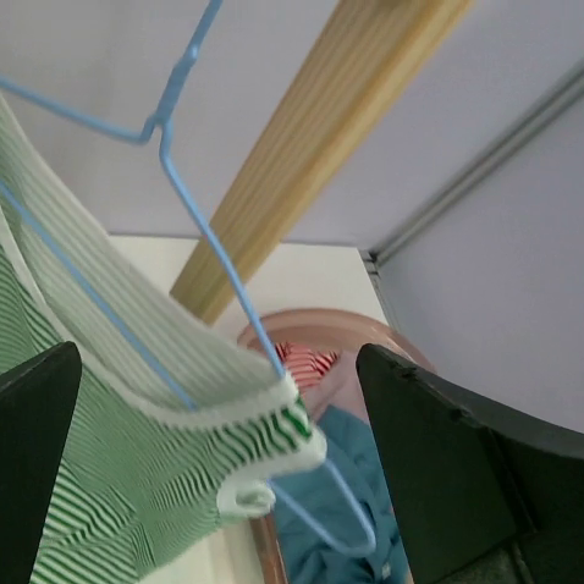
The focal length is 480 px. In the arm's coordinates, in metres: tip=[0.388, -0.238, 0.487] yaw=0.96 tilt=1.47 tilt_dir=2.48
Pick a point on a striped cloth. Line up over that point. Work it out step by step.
Striped cloth: pixel (155, 473)
Spot straight below the gripper: (56, 531)
Gap right in the picture ≈ 0.043 m
Gap up in the picture ≈ 0.019 m
Picture right, in the arm's axes = (cos(yaw), sin(yaw)) = (cos(0.96), sin(0.96)) = (0.574, 0.819)
Picture up, in the arm's axes = (-sin(yaw), cos(yaw)) = (-0.819, 0.574)
Move = gap right × picture right + gap up × picture up = 0.043 × (0.574, 0.819) + 0.019 × (-0.819, 0.574) = (0.009, 0.046) m
Goal = tip + move = (0.388, -0.238) + (0.009, 0.046) = (0.397, -0.192) m
Length of the move = √(0.009² + 0.046²) = 0.047 m
Lined up before moving (within 0.02 m)? 0.047 ≥ 0.02, so no
